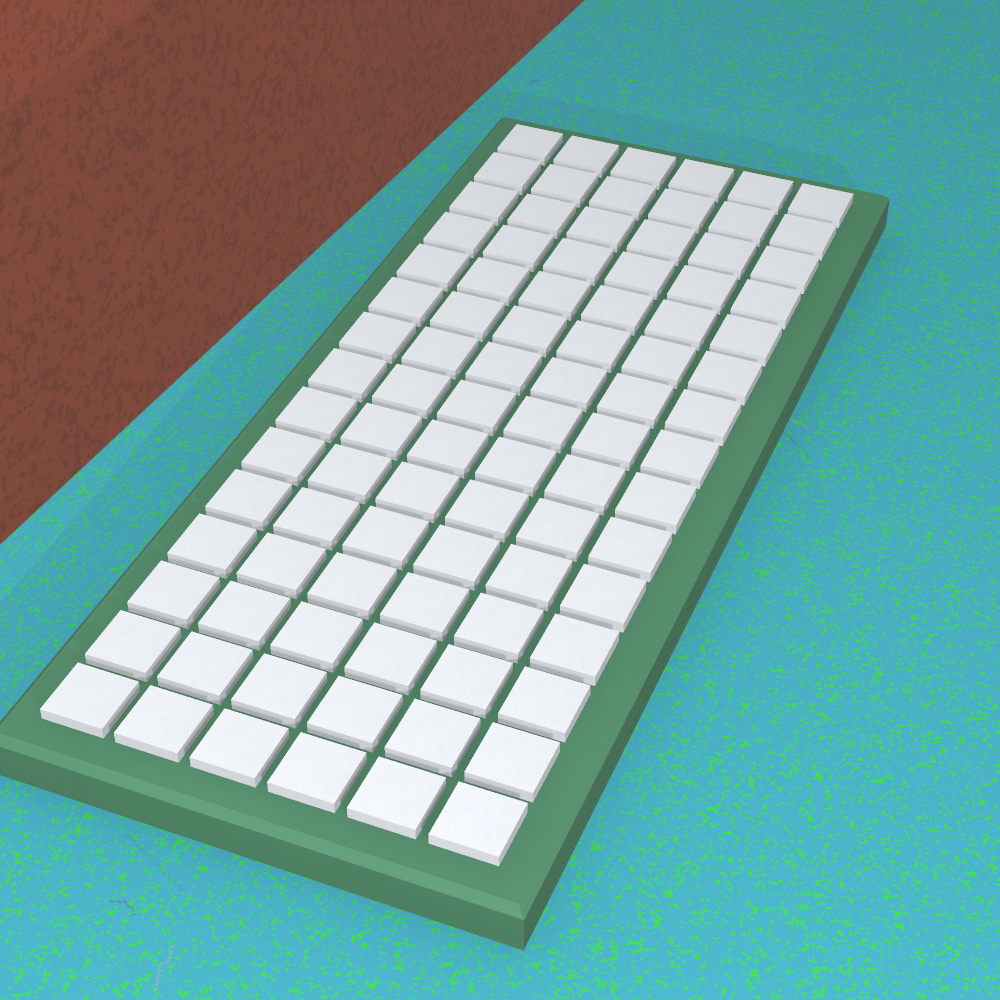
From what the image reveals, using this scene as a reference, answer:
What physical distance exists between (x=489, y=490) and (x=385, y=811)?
10.9 cm

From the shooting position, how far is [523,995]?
416 millimetres

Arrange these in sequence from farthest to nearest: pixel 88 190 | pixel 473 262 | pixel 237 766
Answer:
pixel 88 190 > pixel 473 262 > pixel 237 766

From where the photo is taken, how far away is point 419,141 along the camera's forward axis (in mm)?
1303

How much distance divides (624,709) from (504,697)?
27 millimetres

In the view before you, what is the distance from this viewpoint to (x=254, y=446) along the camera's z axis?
0.527 m

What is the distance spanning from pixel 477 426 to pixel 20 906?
17.5 cm

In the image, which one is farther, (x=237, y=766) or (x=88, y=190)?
(x=88, y=190)

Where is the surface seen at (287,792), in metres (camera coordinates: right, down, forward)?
(-0.046, 0.063, 0.437)

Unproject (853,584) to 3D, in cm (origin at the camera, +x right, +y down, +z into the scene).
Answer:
(8.9, 2.1, 51.1)

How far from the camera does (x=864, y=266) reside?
615mm

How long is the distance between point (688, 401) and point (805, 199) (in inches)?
4.33

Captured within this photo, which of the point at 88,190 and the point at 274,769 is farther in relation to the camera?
the point at 88,190

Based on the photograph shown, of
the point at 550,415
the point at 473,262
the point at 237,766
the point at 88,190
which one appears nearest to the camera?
the point at 237,766

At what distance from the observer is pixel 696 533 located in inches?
19.88

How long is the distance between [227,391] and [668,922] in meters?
0.218

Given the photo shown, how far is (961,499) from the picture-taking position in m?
0.537

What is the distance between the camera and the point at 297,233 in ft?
3.920

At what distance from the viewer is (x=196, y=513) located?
51.1 centimetres

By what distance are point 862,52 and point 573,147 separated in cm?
14.4

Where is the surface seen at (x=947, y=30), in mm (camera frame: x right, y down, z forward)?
(163, -171, 740)

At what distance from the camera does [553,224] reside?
1.996ft

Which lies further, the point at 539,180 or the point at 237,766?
the point at 539,180
